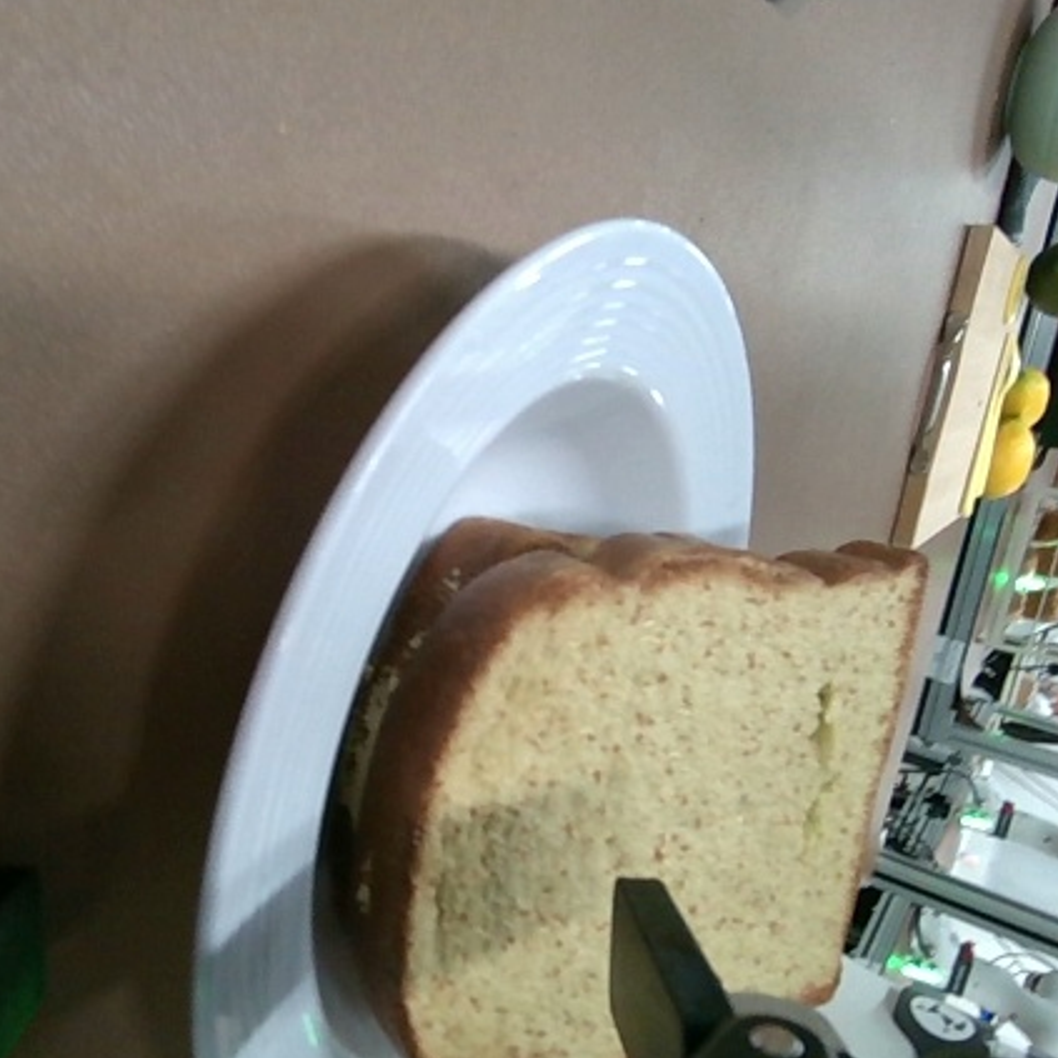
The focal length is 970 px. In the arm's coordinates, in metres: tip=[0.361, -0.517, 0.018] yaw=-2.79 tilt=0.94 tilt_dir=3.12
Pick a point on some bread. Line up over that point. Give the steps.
Bread: pixel (666, 709)
Where the gripper would land: (319, 925)
Offset right in the picture: about 0.066 m
Offset up in the picture: about 0.022 m
Picture right, in the arm's axes = (cos(yaw), sin(yaw)) = (cos(-2.79), sin(-2.79)) = (-0.939, -0.344)
Picture up, in the arm's axes = (-sin(yaw), cos(yaw)) = (0.344, -0.939)
Move = offset right * picture right + offset up * picture up = 0.066 * (-0.939, -0.344) + 0.022 * (0.344, -0.939) = (-0.054, -0.043) m
Target = tip + move = (0.361, -0.517) + (-0.054, -0.043) = (0.307, -0.560) m
Distance to move = sqrt((-0.054)^2 + (-0.043)^2) = 0.069 m
Lined up before moving (within 0.02 m)? 0.069 >= 0.02, so no
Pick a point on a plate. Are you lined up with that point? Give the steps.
Plate: pixel (584, 401)
Where the gripper would land: (319, 925)
Offset right in the picture: about 0.096 m
Offset up in the picture: about 0.071 m
Picture right, in the arm's axes = (cos(yaw), sin(yaw)) = (cos(-2.79), sin(-2.79)) = (-0.939, -0.344)
Picture up, in the arm's axes = (-sin(yaw), cos(yaw)) = (0.344, -0.939)
Move = offset right * picture right + offset up * picture up = 0.096 * (-0.939, -0.344) + 0.071 * (0.344, -0.939) = (-0.066, -0.100) m
Target = tip + move = (0.361, -0.517) + (-0.066, -0.100) = (0.295, -0.617) m
Distance to move = sqrt((-0.066)^2 + (-0.100)^2) = 0.120 m
Lined up (within 0.02 m)? 0.120 >= 0.02, so no
